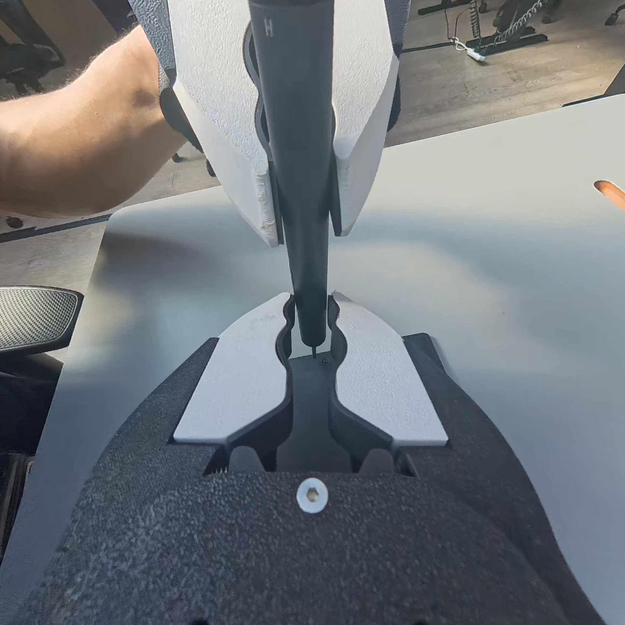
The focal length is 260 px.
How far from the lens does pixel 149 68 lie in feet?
0.55

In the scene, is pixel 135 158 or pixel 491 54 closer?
pixel 135 158

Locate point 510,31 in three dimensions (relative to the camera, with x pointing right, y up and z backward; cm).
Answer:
(134.1, 190.7, -177.9)

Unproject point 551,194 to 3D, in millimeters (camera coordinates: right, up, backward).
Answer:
(266, 131, -291)

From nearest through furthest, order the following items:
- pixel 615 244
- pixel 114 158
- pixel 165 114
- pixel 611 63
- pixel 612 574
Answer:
pixel 165 114
pixel 612 574
pixel 114 158
pixel 615 244
pixel 611 63

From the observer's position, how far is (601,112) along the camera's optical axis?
1.156 ft

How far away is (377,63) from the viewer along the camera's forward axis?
0.263ft

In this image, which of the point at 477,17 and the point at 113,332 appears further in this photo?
the point at 477,17

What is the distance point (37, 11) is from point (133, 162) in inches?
185.16

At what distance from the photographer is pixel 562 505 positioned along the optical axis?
0.16 meters

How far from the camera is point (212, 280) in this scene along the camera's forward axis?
28.6 centimetres

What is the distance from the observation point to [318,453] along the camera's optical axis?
0.586 ft

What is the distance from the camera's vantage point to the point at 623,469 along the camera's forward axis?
16.7 cm

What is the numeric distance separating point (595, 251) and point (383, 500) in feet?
1.10

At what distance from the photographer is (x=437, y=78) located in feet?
6.74

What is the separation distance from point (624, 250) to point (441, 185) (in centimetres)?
18.2

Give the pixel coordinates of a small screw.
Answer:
(325, 360)

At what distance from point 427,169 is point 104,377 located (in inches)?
16.84
